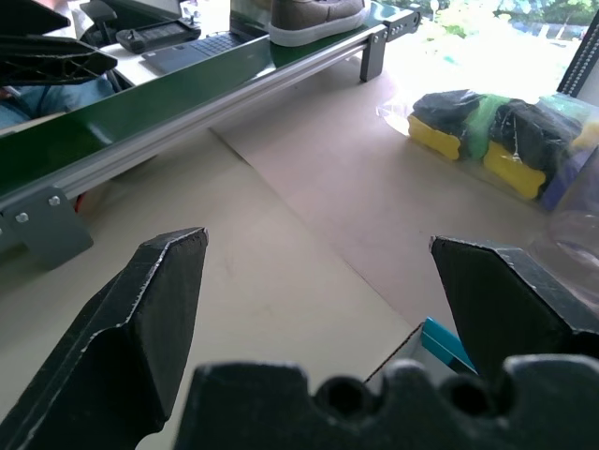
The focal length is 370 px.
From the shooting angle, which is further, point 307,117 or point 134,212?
point 307,117

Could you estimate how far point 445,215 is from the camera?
1.119 feet

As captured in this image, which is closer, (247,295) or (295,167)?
(247,295)

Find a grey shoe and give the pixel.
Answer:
(314,12)

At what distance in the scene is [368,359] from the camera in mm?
236

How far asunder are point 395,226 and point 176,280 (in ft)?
0.910

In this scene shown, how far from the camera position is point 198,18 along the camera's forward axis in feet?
3.153

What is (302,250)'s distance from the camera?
30.9 centimetres

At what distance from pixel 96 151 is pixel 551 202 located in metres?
0.392

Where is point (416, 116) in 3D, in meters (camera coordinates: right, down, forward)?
(0.132, -0.120, 0.410)

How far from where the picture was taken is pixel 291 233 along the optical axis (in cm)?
32.3

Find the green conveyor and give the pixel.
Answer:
(187,89)

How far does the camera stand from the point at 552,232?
0.270m

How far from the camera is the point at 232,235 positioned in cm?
32.2

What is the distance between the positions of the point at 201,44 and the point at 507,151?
28.28 inches

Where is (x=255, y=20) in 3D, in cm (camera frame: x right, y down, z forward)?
(-8.6, -41.5, 74.7)

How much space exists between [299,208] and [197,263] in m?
0.255

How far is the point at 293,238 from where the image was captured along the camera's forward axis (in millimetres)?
319
